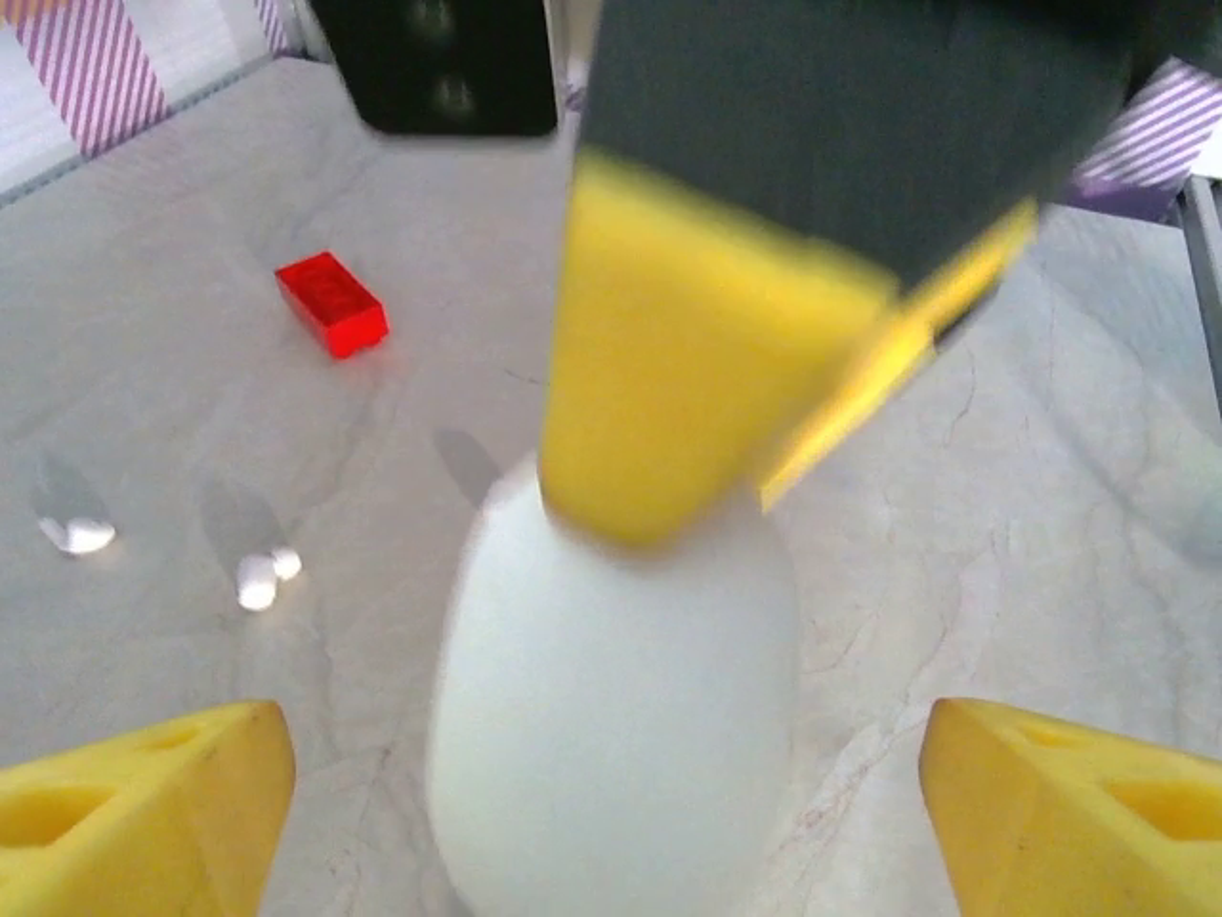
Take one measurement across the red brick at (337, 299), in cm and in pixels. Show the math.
Real size ≈ 3.4 cm
Opposite edges: (308, 321), (360, 282)
Size in the image = √((360 - 308)² + (321 - 282)²) = 65 px
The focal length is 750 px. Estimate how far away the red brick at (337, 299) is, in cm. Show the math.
Depth = focal length × real size / size in the image = 750 × 3.4 / 65 = 39.2 cm
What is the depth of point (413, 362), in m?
0.380
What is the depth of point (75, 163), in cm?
53.8
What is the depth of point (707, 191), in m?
0.069
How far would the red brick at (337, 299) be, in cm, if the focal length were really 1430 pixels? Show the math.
Depth = focal length × real size / size in the image = 1430 × 3.4 / 65 = 74.8 cm
